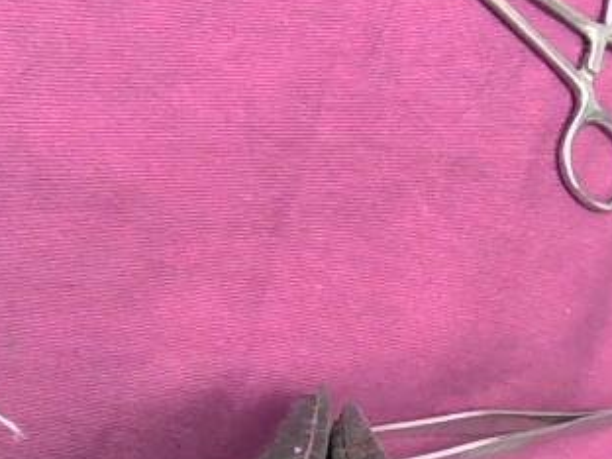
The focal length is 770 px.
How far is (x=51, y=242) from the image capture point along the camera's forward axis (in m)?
0.133

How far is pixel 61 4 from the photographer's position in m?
0.138

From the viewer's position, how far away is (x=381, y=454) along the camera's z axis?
0.111 meters

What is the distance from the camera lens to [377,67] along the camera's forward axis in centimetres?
17.0

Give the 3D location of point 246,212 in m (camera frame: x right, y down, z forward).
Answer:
(-0.012, -0.003, 0.152)

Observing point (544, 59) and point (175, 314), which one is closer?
point (175, 314)

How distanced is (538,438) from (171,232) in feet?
0.350

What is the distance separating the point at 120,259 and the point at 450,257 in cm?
7.6

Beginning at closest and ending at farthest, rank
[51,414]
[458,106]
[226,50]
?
[51,414] < [226,50] < [458,106]

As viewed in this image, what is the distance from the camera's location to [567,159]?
0.640ft

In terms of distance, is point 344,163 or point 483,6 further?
point 483,6

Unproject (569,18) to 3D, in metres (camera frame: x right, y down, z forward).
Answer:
(0.066, -0.052, 0.197)

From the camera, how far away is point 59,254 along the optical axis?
134 millimetres

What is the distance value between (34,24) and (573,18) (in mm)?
130

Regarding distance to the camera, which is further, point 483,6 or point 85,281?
point 483,6

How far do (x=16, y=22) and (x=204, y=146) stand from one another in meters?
0.037

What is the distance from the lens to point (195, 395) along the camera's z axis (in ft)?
0.471

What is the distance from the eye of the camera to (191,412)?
14.3cm

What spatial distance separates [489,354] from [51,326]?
10.1 cm

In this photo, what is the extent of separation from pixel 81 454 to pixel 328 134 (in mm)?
79

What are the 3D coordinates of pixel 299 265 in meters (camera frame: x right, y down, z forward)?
(-0.001, 0.008, 0.157)

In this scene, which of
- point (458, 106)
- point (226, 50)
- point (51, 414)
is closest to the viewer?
point (51, 414)

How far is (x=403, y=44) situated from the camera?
0.571 feet
